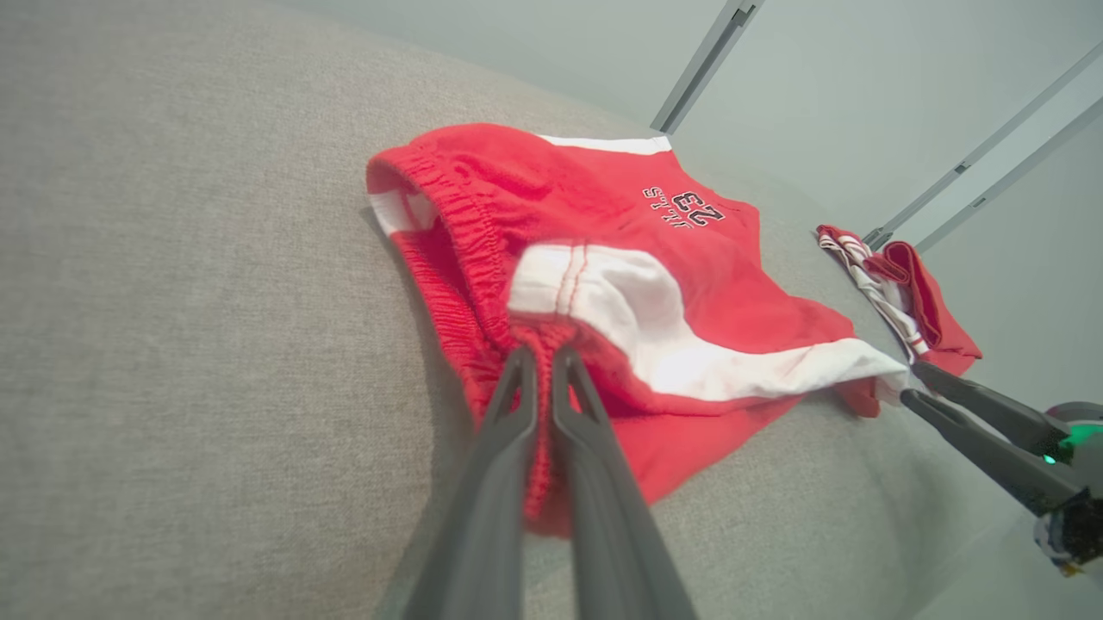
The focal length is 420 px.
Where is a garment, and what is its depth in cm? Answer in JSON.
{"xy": [894, 281], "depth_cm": 38.8}
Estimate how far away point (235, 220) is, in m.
0.16
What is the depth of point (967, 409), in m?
0.24
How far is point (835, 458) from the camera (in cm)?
23.9
